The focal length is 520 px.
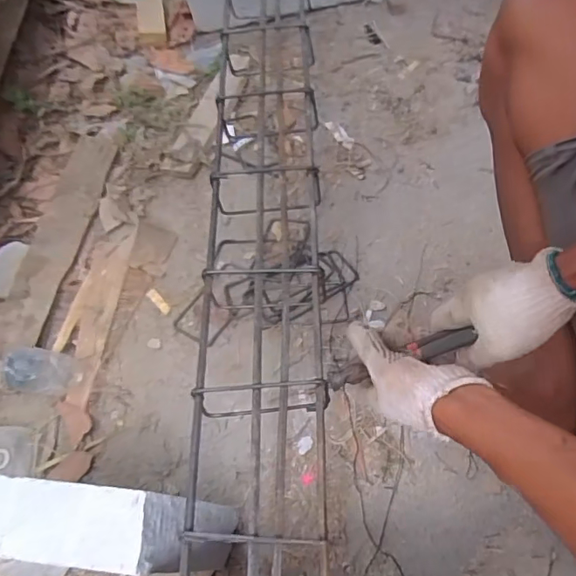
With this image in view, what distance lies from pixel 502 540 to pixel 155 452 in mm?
468

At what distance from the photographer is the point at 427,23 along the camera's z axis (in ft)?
3.689

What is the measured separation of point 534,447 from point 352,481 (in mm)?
351

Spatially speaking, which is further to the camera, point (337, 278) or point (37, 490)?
point (337, 278)

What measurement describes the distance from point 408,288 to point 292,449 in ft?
0.990

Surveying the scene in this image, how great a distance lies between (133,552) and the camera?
1.563 ft

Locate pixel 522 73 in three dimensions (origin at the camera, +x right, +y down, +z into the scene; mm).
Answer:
(229, -208, 500)

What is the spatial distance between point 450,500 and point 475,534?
49 mm

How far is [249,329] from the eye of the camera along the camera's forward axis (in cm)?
78.6

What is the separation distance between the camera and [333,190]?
2.947ft

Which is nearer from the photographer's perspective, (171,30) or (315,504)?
(315,504)

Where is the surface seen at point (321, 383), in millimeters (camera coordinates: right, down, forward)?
(36, 100, 531)

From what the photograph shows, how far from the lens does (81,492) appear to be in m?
0.506

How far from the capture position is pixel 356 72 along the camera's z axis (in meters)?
1.078

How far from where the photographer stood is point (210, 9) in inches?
45.34

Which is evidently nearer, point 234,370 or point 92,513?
point 92,513

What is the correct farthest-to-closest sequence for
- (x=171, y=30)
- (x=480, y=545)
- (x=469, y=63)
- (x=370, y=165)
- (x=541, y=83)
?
(x=171, y=30) > (x=469, y=63) > (x=370, y=165) > (x=480, y=545) > (x=541, y=83)

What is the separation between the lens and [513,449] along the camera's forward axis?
35.8 centimetres

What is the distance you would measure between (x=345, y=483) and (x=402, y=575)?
0.131 m

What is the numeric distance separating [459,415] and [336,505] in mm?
313

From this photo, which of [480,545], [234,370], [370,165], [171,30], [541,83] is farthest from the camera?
[171,30]

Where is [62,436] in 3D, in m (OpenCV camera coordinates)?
(-0.307, 0.208, 0.742)

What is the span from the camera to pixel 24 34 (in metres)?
1.087
